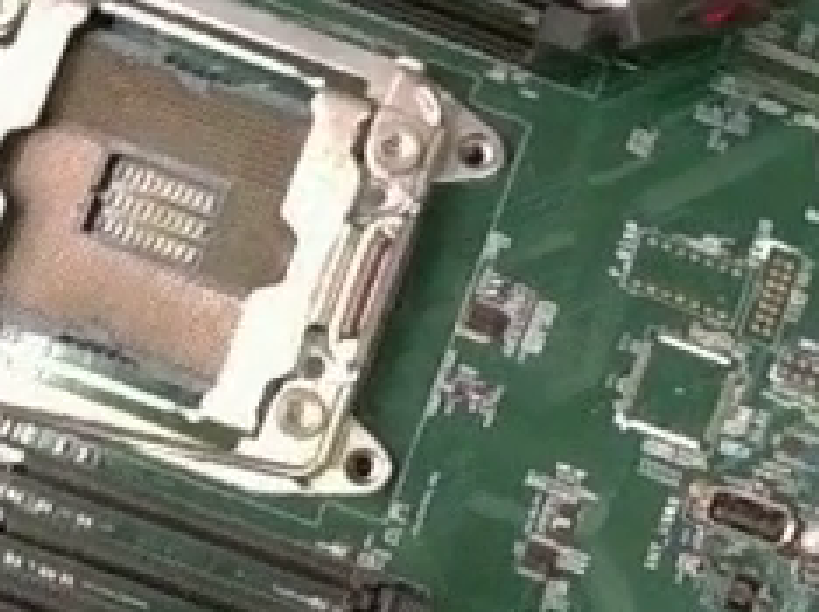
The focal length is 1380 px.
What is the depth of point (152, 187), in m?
0.230
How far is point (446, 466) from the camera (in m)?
0.233
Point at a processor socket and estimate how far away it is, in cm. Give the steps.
Location: (141, 232)
Opposite edges: (77, 424), (226, 2)
Size in pixels = √((226 - 77)² + (424 - 2)²) = 448 px
Real size ≈ 7.5 cm
Depth = focal length × real size / size in pixels = 1380 × 7.5 / 448 = 23.1 cm
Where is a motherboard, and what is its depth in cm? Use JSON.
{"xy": [96, 389], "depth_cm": 22.9}
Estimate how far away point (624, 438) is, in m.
0.234
